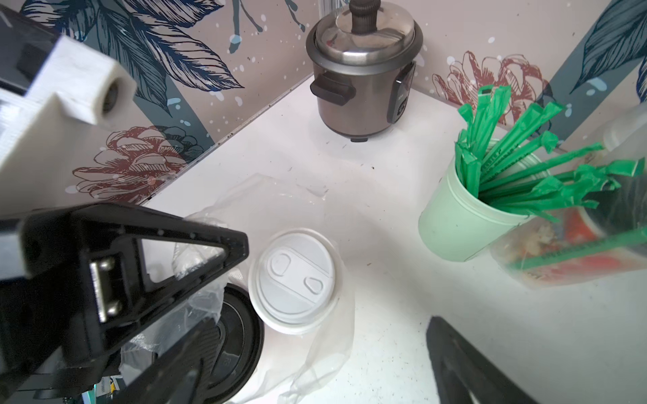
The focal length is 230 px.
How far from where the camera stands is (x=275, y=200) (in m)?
0.462

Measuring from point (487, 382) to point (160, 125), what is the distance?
24.81 inches

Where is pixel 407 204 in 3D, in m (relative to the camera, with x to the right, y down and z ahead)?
(0.163, 0.008, 0.432)

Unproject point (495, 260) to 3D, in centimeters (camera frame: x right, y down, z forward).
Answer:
(28.3, 9.2, 36.9)

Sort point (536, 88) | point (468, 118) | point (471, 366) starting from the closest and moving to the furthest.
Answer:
point (471, 366) < point (468, 118) < point (536, 88)

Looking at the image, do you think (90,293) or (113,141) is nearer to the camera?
(90,293)

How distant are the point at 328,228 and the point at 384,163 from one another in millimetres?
182

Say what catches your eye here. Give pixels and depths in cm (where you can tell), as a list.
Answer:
- white-lidded cup (294,280): 20.4 cm
- black-lidded milk tea cup (238,336)

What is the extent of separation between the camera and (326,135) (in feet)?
1.764

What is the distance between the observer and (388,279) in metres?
0.370

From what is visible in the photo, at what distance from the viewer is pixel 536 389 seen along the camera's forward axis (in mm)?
289

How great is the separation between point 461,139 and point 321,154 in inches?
11.79

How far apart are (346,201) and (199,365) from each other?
0.380m

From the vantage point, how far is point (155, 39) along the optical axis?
1.387ft

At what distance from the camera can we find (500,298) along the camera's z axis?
0.343 m

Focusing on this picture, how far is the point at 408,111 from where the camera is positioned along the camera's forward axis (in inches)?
21.69

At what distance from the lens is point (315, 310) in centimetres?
19.5

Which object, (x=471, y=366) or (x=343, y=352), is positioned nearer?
(x=471, y=366)
